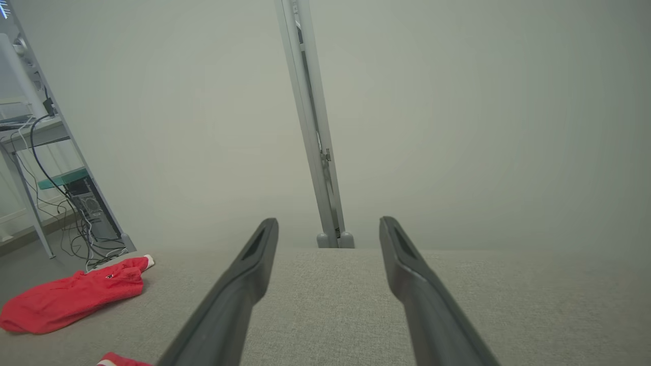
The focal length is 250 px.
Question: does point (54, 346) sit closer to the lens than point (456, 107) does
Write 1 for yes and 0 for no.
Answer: 1

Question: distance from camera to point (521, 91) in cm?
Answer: 49.1 cm

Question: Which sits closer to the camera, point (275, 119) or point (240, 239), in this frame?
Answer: point (275, 119)

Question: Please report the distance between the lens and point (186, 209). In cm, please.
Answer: 91.9 cm

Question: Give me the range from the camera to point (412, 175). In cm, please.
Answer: 63.2 cm

